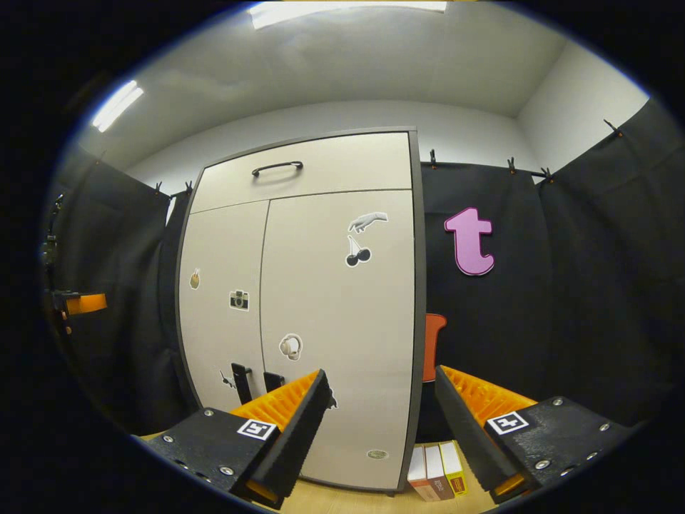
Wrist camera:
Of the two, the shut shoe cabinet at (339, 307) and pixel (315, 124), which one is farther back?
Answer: pixel (315, 124)
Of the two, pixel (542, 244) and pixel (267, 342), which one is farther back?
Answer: pixel (542, 244)
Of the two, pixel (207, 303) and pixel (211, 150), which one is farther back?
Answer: pixel (211, 150)
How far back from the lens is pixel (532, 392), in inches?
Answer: 18.2
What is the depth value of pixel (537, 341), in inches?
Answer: 20.4
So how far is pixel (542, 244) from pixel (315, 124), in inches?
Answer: 71.7
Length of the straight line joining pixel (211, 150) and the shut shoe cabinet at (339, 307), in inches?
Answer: 86.4
